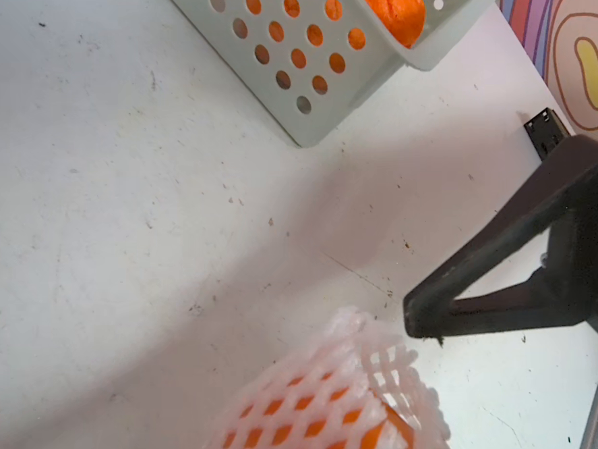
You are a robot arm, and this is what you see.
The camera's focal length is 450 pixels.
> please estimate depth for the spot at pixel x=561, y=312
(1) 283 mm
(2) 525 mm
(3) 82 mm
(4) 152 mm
4
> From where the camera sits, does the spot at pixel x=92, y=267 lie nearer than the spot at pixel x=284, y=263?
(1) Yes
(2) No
1
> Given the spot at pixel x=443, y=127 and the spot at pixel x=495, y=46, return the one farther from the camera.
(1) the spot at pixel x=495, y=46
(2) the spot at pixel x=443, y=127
1
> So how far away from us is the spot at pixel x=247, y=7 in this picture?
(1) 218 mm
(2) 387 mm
1
